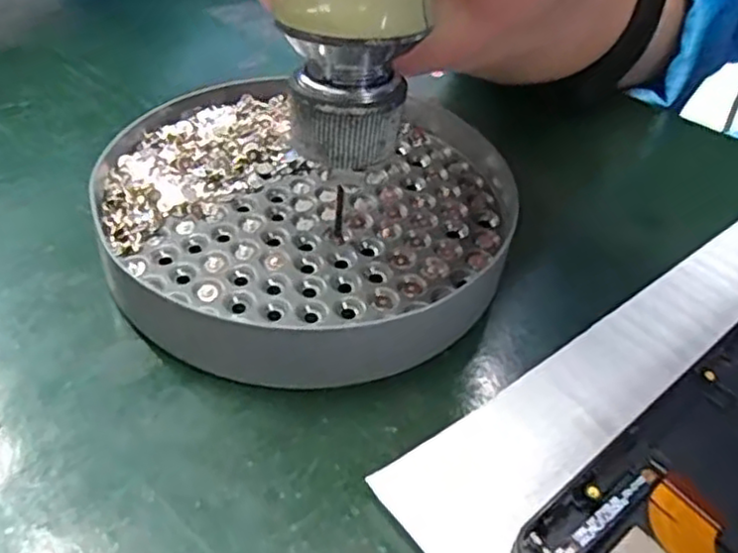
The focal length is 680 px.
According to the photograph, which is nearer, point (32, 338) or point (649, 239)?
point (32, 338)

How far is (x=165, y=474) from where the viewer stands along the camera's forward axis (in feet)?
0.459

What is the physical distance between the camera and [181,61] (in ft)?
1.517

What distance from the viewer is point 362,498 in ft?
0.461

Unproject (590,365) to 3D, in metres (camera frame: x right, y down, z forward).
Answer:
(0.052, 0.021, 0.170)

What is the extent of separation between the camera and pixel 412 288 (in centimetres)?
17.2

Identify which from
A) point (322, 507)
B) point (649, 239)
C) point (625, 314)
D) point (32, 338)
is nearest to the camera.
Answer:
point (322, 507)

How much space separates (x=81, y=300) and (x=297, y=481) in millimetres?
77

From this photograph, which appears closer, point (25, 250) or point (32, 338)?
point (32, 338)

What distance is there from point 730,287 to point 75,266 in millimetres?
180

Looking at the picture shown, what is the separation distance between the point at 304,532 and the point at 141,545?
1.22 inches

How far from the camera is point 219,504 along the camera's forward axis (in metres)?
0.137

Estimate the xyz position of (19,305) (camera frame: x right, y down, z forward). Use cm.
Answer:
(-9.2, 0.8, 17.0)

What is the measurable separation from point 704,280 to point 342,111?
0.116m

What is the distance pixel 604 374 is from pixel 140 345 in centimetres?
11.2

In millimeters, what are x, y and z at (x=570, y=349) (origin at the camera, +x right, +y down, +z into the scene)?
(48, 17, 173)

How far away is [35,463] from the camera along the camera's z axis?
138 mm

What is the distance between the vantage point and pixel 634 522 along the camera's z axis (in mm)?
137

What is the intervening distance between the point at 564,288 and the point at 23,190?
0.547 feet

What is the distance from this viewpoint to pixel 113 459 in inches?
5.54

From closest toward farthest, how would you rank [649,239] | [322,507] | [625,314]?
[322,507] → [625,314] → [649,239]

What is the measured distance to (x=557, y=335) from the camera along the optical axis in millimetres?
176

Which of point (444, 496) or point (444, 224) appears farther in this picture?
point (444, 224)
